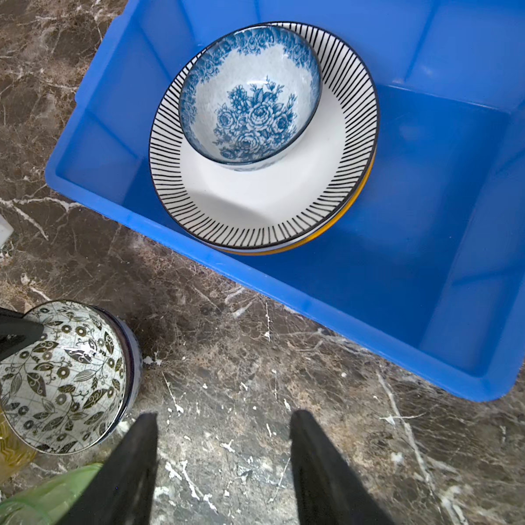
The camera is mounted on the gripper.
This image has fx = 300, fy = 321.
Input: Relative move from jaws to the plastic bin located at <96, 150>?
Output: 12.4 cm to the left, 4.6 cm up and 24.8 cm forward in the gripper frame.
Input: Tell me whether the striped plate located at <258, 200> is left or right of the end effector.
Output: Right, no doubt.
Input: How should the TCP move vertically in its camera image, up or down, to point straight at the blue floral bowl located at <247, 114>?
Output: It's up.
